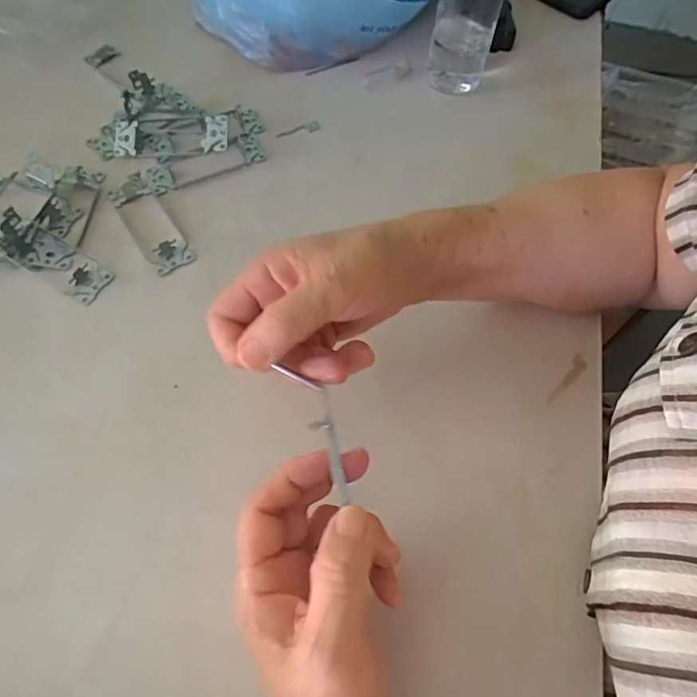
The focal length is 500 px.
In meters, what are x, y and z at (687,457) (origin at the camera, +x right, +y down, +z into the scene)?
(0.153, 0.049, 0.225)

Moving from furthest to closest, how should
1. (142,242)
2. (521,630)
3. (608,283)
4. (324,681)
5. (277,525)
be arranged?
(142,242) → (608,283) → (521,630) → (277,525) → (324,681)

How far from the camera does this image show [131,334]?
1.244 feet

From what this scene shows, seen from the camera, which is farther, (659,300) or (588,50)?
(588,50)

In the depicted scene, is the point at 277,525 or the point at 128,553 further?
the point at 128,553

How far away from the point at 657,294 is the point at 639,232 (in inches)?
2.43

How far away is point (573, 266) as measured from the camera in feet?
1.151

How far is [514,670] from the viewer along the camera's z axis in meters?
0.288

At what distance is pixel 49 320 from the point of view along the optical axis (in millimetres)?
376

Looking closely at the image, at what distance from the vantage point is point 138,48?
0.536 m

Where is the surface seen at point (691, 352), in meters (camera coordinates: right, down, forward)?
(0.167, 0.002, 0.242)

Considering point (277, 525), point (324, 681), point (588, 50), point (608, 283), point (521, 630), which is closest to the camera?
point (324, 681)

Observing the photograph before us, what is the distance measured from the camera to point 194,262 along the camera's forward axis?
0.411 metres

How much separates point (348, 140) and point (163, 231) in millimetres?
194

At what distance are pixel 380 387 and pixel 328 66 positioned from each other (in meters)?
0.365

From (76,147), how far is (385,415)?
1.255ft

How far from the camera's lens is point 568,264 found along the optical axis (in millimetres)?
349

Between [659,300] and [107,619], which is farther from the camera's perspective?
[659,300]

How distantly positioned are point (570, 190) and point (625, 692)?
0.290 meters

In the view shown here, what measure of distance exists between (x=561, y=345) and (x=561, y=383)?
0.031 m

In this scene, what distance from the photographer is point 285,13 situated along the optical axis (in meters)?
0.476

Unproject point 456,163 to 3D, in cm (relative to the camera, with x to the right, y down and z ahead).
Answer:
(10.4, -17.9, 48.0)

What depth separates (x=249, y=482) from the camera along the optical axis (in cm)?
32.9
